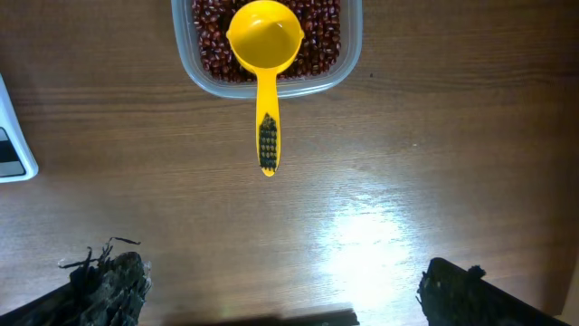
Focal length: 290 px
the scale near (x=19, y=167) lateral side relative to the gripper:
left
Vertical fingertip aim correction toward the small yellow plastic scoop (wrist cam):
up
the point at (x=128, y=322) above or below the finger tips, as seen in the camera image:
below
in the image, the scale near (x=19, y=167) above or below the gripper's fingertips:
above
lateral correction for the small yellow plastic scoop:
0.9 inches left
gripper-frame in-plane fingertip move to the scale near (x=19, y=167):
11.5 inches left; 2.5 inches down
